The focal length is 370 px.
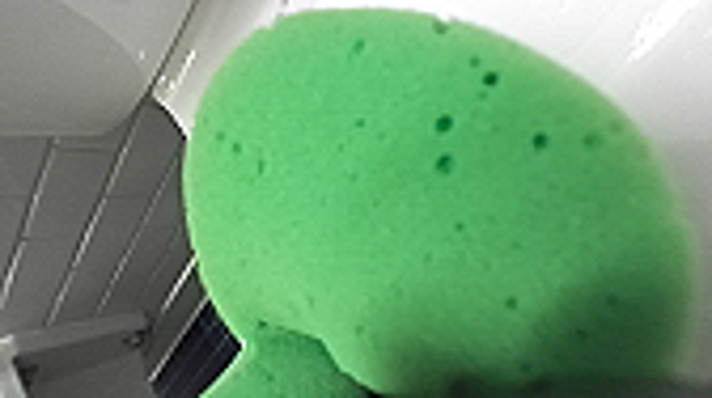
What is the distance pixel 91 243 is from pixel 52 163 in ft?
0.60

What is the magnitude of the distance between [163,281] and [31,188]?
0.37 metres

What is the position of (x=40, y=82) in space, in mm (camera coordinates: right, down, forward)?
(-198, -78, 238)

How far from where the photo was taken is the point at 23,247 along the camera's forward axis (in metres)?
0.54

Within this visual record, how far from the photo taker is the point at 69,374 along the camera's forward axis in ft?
2.52

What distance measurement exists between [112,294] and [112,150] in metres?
0.36

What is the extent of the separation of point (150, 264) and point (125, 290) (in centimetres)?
7.8

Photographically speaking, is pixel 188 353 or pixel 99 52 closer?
pixel 99 52

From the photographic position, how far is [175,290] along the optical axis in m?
0.84

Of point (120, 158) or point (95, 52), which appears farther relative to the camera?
point (120, 158)

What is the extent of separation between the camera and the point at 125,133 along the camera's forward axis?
1.682ft

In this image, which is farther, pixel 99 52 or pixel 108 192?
pixel 108 192

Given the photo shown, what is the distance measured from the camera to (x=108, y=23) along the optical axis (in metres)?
0.23

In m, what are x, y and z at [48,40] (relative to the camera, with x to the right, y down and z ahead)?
(-0.177, -0.097, 0.219)

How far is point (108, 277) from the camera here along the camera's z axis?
691mm

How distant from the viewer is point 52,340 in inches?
26.64

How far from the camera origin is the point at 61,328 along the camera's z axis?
69.8 cm

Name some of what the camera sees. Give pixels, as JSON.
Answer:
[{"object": "sponge", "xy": [425, 213]}]
